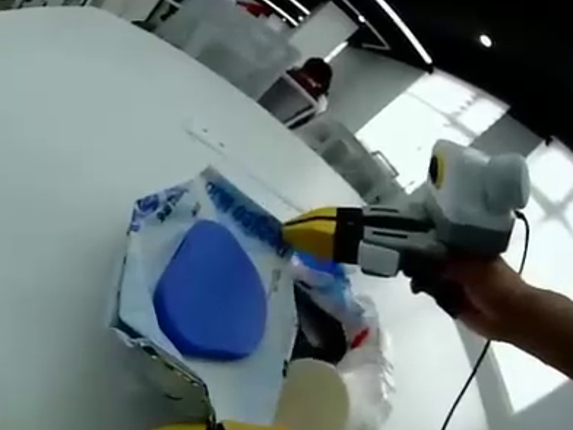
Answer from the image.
Determine whether point (143, 208) is located at a distance greater than 9 cm from the camera. Reply YES or NO.
Answer: YES.
In this picture, how far from the camera is point (347, 218)? Give it in centimetres.
Answer: 24.2 cm.
How far does point (325, 246) lie from the point of view of this shot? Give it in centimetres.
Answer: 23.3 cm.
Quick check: how far is point (392, 97) from point (440, 278)? Give it in centimetres.
Answer: 493.3 cm.
